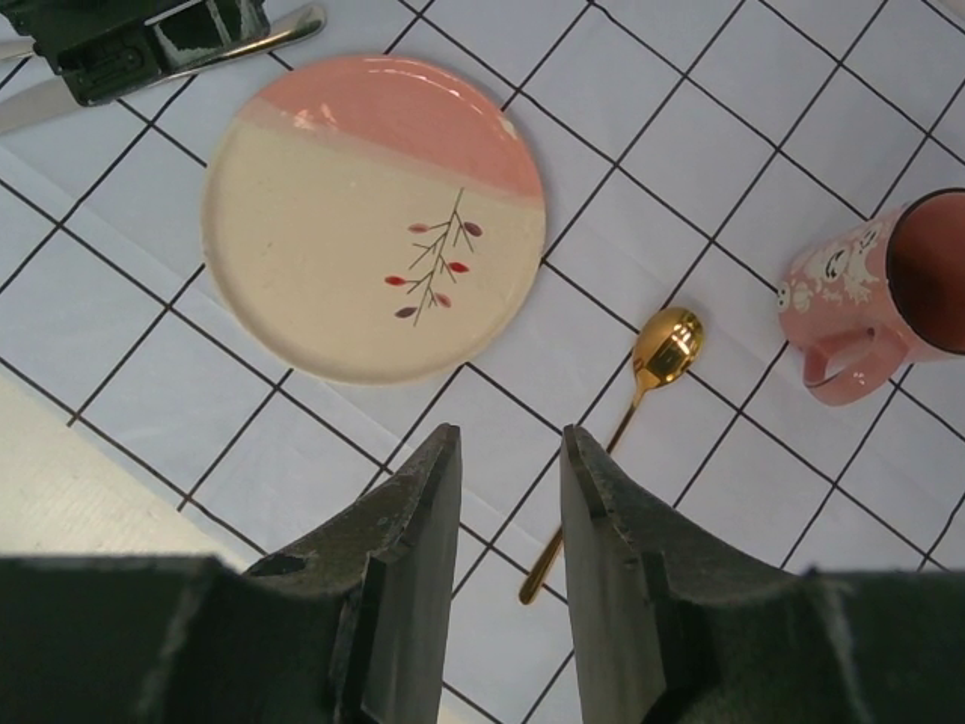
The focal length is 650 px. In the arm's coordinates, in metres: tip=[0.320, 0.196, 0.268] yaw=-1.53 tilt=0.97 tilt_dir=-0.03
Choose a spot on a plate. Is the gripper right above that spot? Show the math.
Plate: pixel (373, 199)
Going straight down, the gripper lands at: (472, 418)
Gap right in the picture ≈ -0.062 m
Gap up in the picture ≈ 0.137 m
Picture right, in the arm's axes = (cos(yaw), sin(yaw)) = (cos(-1.53), sin(-1.53)) = (0.041, -0.999)
Picture up, in the arm's axes = (-sin(yaw), cos(yaw)) = (0.999, 0.041)
Move = gap right · picture right + gap up · picture up = -0.062 · (0.041, -0.999) + 0.137 · (0.999, 0.041) = (0.134, 0.068) m
Target = tip + move = (0.320, 0.196) + (0.134, 0.068) = (0.454, 0.264) m
Length of the move = √(0.134² + 0.068²) = 0.150 m
Lined up (within 0.02 m)? 0.150 ≥ 0.02, so no
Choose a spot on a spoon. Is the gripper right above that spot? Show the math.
Spoon: pixel (670, 340)
Going straight down, the gripper lands at: (472, 418)
Gap right in the picture ≈ 0.121 m
Gap up in the picture ≈ 0.048 m
Picture right, in the arm's axes = (cos(yaw), sin(yaw)) = (cos(-1.53), sin(-1.53)) = (0.041, -0.999)
Picture up, in the arm's axes = (-sin(yaw), cos(yaw)) = (0.999, 0.041)
Move = gap right · picture right + gap up · picture up = 0.121 · (0.041, -0.999) + 0.048 · (0.999, 0.041) = (0.053, -0.119) m
Target = tip + move = (0.320, 0.196) + (0.053, -0.119) = (0.373, 0.077) m
Length of the move = √(0.053² + (-0.119)²) = 0.130 m
Lined up (within 0.02 m)? 0.130 ≥ 0.02, so no
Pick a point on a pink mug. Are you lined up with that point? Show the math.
Pink mug: pixel (873, 293)
Going straight down, the gripper lands at: (472, 418)
Gap right in the picture ≈ 0.202 m
Gap up in the picture ≈ 0.064 m
Picture right, in the arm's axes = (cos(yaw), sin(yaw)) = (cos(-1.53), sin(-1.53)) = (0.041, -0.999)
Picture up, in the arm's axes = (-sin(yaw), cos(yaw)) = (0.999, 0.041)
Move = gap right · picture right + gap up · picture up = 0.202 · (0.041, -0.999) + 0.064 · (0.999, 0.041) = (0.072, -0.199) m
Target = tip + move = (0.320, 0.196) + (0.072, -0.199) = (0.392, -0.003) m
Length of the move = √(0.072² + (-0.199)²) = 0.212 m
Lined up (within 0.02 m)? 0.212 ≥ 0.02, so no
